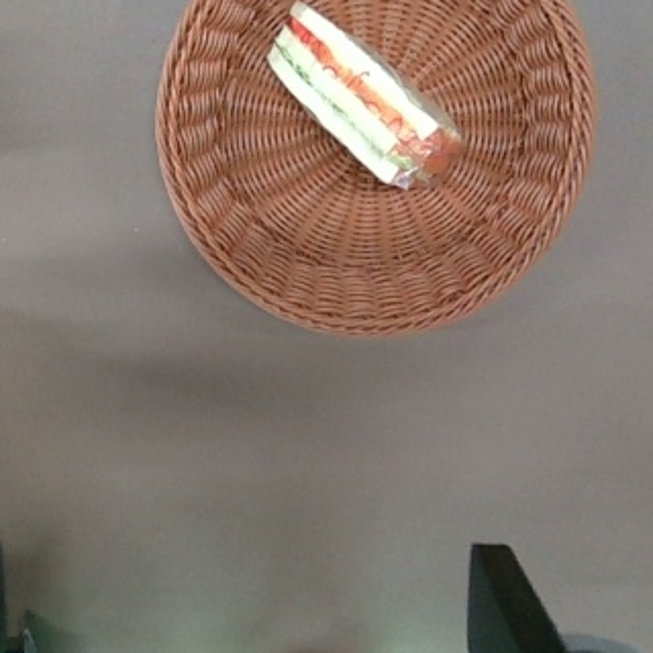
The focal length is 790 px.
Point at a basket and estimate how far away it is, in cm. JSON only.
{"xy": [254, 190], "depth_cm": 58.9}
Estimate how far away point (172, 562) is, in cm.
69.8
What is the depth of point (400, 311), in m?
0.579
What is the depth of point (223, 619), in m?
0.715
